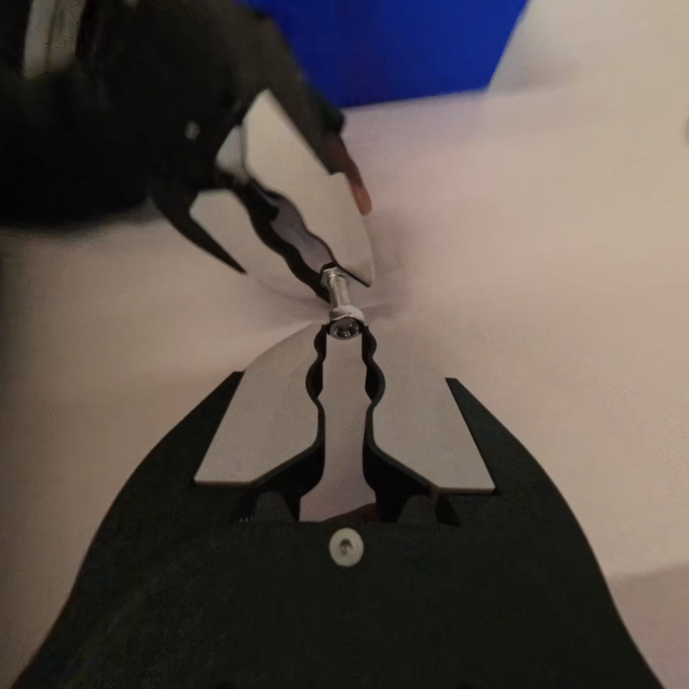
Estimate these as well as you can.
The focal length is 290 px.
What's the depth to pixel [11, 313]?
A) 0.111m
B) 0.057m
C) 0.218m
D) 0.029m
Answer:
C) 0.218m
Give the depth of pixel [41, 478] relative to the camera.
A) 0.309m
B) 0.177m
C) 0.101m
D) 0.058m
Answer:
B) 0.177m
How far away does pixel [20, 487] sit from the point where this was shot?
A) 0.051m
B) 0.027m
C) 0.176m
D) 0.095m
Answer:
C) 0.176m
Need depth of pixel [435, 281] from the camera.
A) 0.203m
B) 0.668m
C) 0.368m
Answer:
A) 0.203m
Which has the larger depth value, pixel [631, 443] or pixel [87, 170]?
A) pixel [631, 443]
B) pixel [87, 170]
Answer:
B) pixel [87, 170]
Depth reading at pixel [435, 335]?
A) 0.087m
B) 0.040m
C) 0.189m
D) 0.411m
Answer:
C) 0.189m
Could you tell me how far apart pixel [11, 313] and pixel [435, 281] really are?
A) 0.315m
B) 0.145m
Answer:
A) 0.315m
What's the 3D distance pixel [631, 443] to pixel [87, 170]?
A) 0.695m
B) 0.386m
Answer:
B) 0.386m
